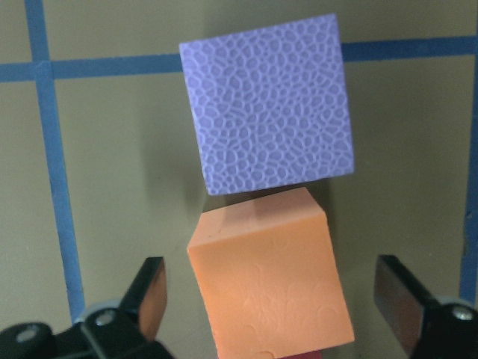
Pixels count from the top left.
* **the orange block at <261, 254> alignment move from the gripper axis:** 0.4 centimetres left; 1.0 centimetres up.
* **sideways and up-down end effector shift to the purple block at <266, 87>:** 0.3 centimetres left; 7.7 centimetres up.
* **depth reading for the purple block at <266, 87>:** 12.9 centimetres.
